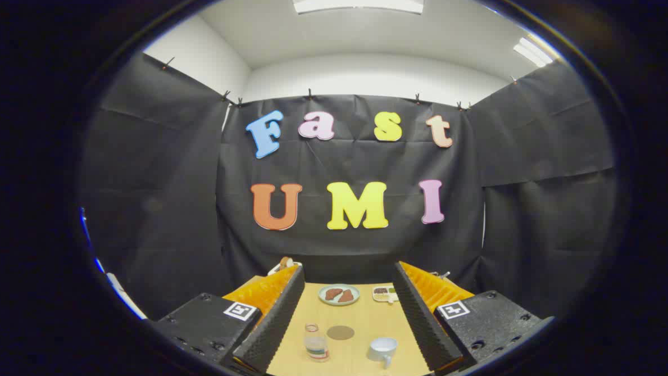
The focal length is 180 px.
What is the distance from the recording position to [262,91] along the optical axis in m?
1.270

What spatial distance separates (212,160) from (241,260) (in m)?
0.753

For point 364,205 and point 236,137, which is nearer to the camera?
point 364,205

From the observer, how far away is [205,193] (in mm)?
928

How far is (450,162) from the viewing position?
3.367ft

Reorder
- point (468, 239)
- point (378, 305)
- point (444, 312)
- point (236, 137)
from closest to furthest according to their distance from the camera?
point (444, 312) < point (378, 305) < point (468, 239) < point (236, 137)

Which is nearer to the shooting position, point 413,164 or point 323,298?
point 323,298

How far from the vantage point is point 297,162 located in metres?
1.082

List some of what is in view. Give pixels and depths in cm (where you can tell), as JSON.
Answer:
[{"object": "flat round brown coaster", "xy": [340, 333], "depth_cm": 42.3}, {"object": "white cup", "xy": [384, 349]}, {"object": "pale plate", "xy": [339, 294], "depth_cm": 68.2}, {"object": "wooden table", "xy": [370, 317], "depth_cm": 51.2}, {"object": "small clear bottle", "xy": [316, 343]}, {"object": "small white tray", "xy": [385, 293], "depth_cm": 68.8}]

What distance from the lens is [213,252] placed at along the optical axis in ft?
2.910

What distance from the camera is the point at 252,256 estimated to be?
97.8 centimetres

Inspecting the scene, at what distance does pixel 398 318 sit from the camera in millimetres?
489

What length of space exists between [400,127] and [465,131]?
21.66 inches

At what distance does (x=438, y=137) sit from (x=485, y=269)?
1.118 meters

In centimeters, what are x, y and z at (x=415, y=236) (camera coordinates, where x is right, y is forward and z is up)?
(47.0, 96.1, -32.0)

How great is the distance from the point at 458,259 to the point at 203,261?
1.593 meters

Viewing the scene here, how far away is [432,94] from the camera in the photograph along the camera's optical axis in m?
1.188

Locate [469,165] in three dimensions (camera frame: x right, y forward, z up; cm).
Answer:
(93.8, 102.7, 19.4)
